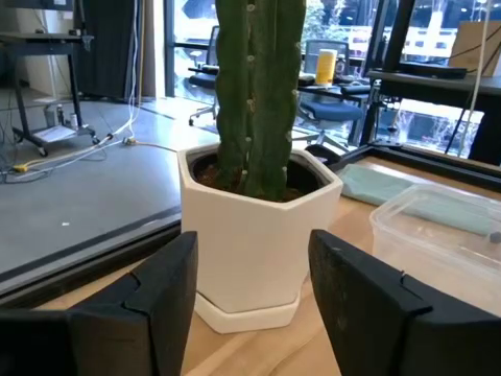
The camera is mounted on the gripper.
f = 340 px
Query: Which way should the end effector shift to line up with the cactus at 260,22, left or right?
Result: Right.
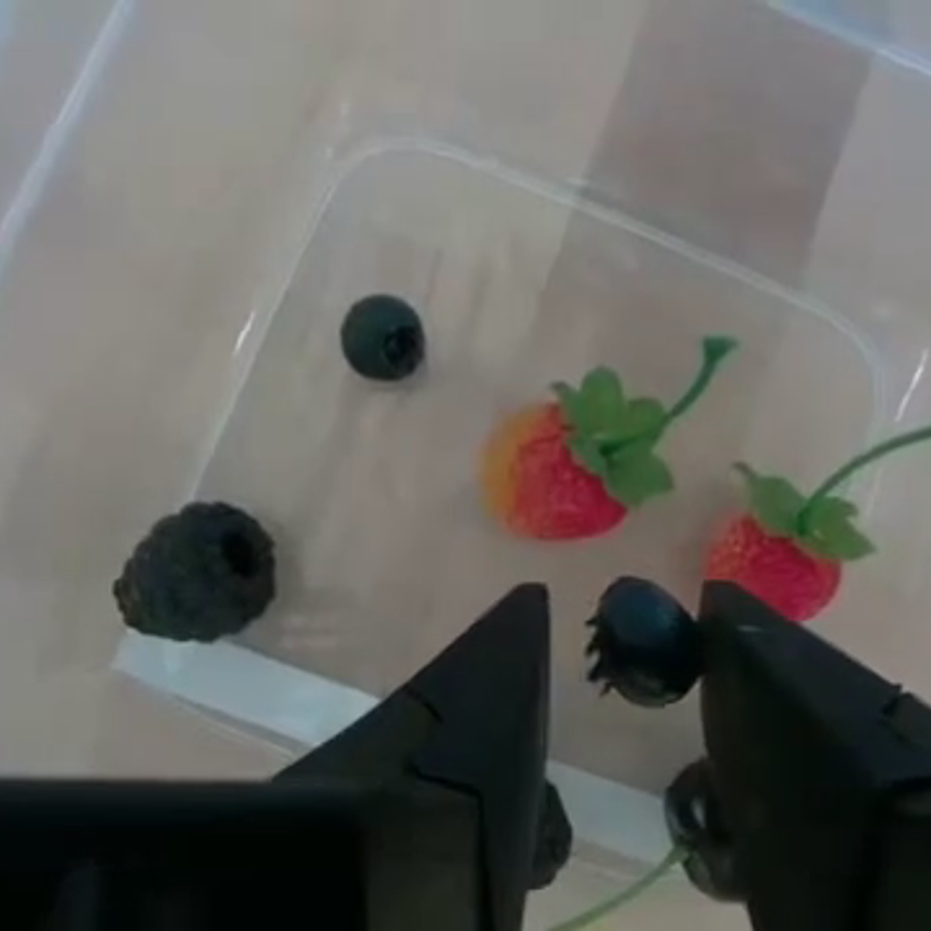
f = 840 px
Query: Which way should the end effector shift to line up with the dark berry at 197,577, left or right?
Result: Left.
